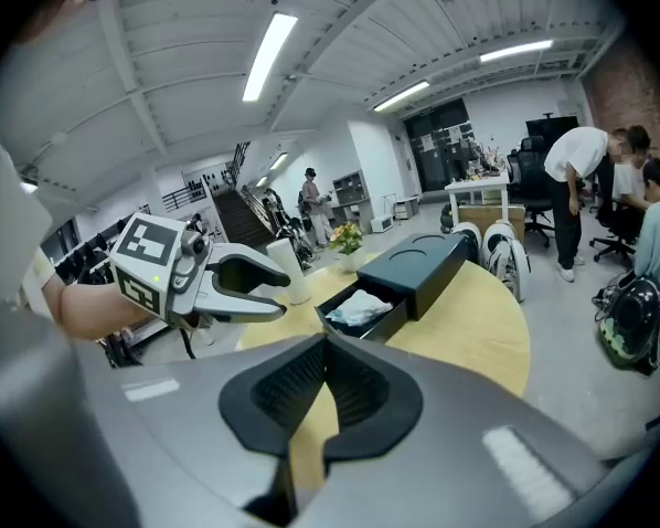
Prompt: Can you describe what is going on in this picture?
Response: A gripper points at a round yellow table that holds a dark box with an open drawer, a white cylinder and a pot of flowers. A second gripper reaches in from the left, with an arm behind it. Several people are in the large white room beyond, along with desks, chairs and a staircase.

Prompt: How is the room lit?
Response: It is lit by long, bright strip lights on the ceiling.

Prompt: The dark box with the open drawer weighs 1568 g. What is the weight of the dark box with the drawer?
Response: 1568 g

Prompt: How far away does the box at (x=429, y=265) sit from the point where this was shot? Roughly is fine.
Response: It's roughly 0.3 meters from the lens.

Prompt: Which lies at the greater depth: the spot at pixel (x=310, y=148) or the spot at pixel (x=187, y=280)?
Response: The spot at pixel (x=310, y=148) is the farther one.

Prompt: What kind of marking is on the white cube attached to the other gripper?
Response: Black-and-white square marker patterns

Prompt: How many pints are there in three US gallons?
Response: There are 24 US pints in three US gallons.

Prompt: Need the farther of the spot at pixel (x=325, y=129) and the spot at pixel (x=209, y=334) from the camera.
Response: The farther one is the spot at pixel (x=325, y=129).

